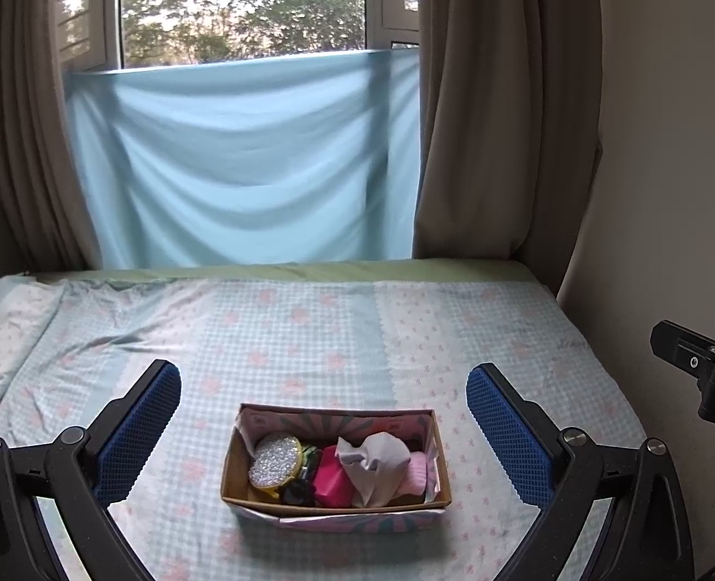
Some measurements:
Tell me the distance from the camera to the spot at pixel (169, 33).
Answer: It's 745 mm away.
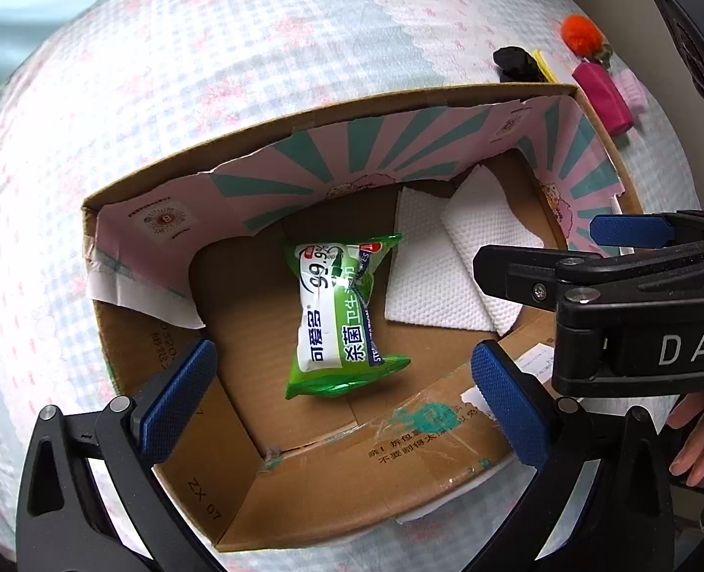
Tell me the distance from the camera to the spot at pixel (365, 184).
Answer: It's 194 mm away.
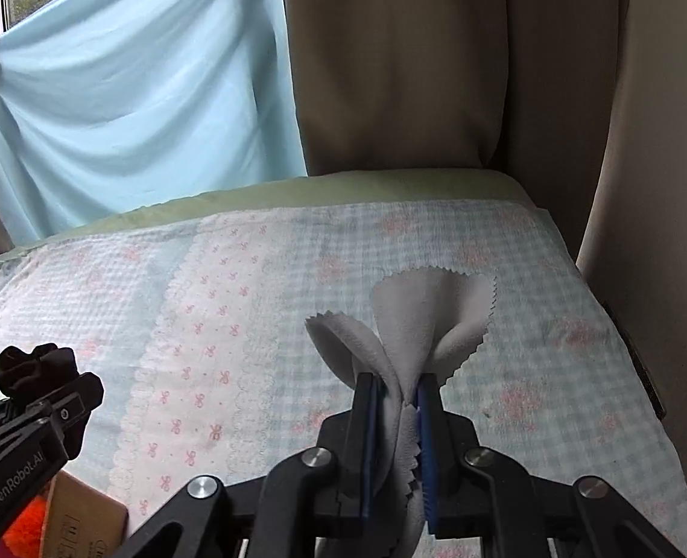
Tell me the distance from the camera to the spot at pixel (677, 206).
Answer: It's 352 mm away.
